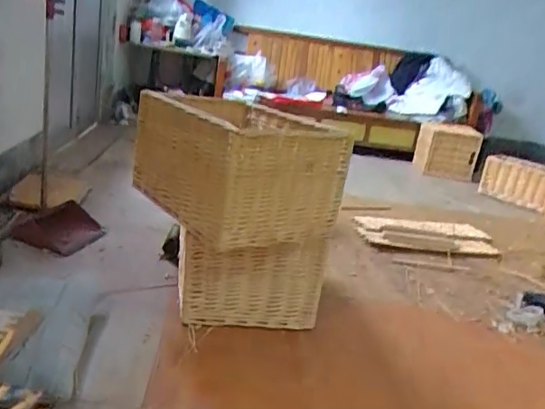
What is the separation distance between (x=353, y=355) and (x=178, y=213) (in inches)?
24.32

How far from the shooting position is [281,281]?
4.509ft

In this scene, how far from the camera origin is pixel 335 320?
4.770ft

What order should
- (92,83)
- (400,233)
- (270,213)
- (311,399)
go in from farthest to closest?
(400,233) > (92,83) > (311,399) > (270,213)

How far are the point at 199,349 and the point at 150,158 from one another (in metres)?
0.526

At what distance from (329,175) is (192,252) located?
15.37 inches

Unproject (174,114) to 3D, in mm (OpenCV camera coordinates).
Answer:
(-209, -192, 1118)

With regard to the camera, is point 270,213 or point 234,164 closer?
point 234,164

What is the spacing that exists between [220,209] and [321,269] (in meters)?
0.419

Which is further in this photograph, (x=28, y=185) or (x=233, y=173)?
(x=28, y=185)

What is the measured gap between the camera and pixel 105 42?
183.8 centimetres

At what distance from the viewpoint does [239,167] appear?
1.100 metres

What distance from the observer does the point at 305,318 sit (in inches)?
58.31

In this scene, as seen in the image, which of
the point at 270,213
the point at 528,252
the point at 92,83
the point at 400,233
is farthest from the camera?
the point at 528,252

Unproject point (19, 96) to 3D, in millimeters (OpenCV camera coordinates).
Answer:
(-671, -287, 1362)

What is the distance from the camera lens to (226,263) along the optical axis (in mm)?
1258

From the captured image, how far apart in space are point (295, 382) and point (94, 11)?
1333mm

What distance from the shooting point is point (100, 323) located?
1.188 metres

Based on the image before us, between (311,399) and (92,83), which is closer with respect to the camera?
(311,399)

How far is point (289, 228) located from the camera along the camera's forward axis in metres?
1.299

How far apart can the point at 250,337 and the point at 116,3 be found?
118.9 centimetres

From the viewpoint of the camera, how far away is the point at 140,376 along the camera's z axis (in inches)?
44.65

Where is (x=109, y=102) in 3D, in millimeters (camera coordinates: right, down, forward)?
(-813, -508, 2593)
